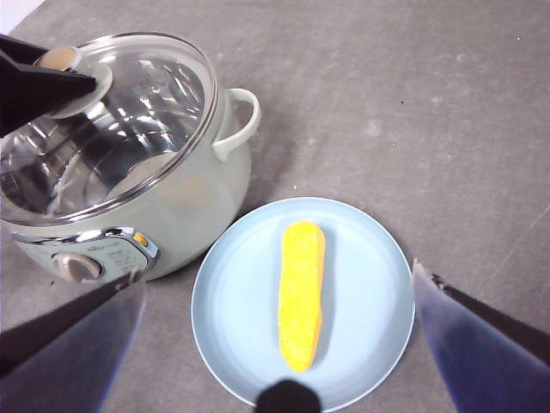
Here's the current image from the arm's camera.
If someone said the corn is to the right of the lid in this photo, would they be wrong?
no
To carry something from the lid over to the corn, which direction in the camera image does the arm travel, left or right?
right
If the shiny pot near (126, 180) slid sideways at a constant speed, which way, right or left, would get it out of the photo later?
right
